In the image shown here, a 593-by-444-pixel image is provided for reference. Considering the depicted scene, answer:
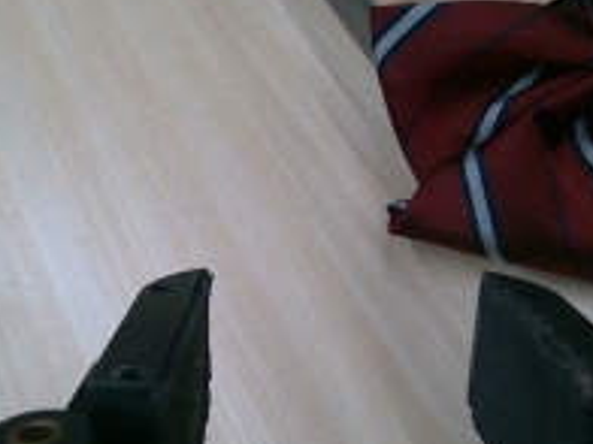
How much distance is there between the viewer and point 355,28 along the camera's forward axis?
218mm

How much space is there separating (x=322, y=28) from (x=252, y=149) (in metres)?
0.048

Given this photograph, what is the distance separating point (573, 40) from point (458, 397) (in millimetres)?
96

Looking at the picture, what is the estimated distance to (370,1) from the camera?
0.691 ft

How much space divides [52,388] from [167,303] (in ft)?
0.410

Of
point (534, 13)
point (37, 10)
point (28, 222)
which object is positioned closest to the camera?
point (534, 13)

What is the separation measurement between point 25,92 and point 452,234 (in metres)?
0.154

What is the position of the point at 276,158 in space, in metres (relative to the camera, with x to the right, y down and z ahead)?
(-0.006, -0.020, 0.210)

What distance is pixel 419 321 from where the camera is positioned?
0.617 feet

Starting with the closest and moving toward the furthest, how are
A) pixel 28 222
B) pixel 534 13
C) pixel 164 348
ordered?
pixel 164 348, pixel 534 13, pixel 28 222

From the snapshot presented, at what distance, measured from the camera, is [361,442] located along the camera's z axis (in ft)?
0.588

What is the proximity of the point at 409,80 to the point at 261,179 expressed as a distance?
0.057 m

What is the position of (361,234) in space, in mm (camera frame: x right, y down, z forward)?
(19, 4, 199)

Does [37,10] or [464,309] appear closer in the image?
[464,309]

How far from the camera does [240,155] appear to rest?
0.696 feet

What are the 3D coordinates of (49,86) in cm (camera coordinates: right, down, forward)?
(-8.6, -4.7, 23.0)

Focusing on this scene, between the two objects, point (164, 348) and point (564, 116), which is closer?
point (164, 348)

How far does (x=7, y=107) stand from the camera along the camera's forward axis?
0.230 meters

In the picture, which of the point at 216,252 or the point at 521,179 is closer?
the point at 521,179

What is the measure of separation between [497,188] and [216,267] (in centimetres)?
8.5

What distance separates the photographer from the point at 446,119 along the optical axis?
18.1 centimetres

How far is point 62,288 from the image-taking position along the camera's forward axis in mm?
205

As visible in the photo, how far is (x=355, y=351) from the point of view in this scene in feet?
0.616
